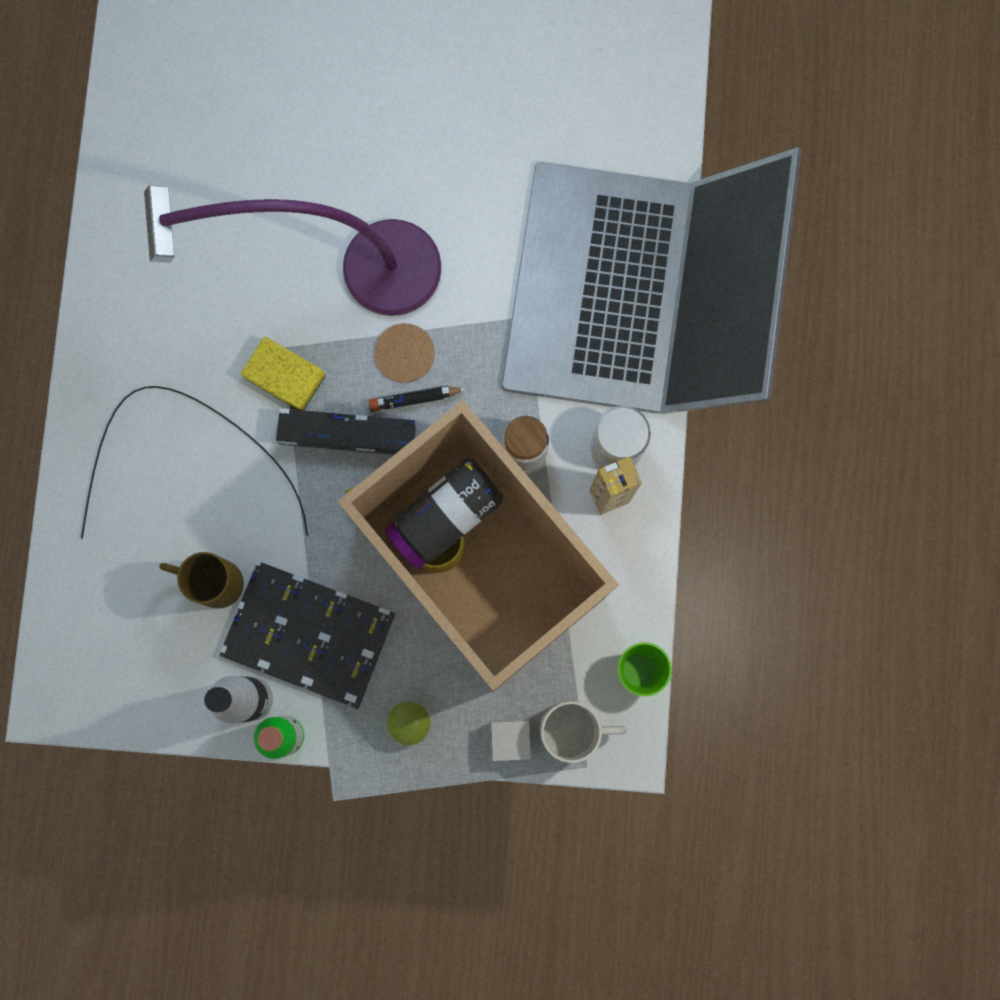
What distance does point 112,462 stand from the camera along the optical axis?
194.2 centimetres

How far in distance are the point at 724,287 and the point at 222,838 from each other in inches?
53.42

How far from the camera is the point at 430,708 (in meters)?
1.894

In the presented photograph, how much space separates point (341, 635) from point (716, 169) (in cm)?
129.8

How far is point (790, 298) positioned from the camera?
2.642 metres

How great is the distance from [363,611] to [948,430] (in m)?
1.277

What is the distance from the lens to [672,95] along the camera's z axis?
201.6 cm

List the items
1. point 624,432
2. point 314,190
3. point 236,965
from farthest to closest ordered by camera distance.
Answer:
point 236,965 → point 314,190 → point 624,432

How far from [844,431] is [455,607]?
1.029 m

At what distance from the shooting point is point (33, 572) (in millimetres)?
1921

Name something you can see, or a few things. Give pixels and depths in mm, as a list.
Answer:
- coaster (404, 352): 1959 mm
- cup (644, 669): 1897 mm

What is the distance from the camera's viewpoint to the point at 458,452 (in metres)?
1.940

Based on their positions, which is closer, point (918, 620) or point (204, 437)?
point (204, 437)

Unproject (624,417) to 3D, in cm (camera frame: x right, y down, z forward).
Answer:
(16.4, -10.9, 183.8)

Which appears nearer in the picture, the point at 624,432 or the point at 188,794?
the point at 624,432

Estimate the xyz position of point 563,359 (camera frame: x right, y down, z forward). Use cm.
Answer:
(8.9, -19.7, 194.9)

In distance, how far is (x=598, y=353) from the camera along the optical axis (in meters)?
1.949

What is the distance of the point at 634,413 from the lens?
183.8 centimetres
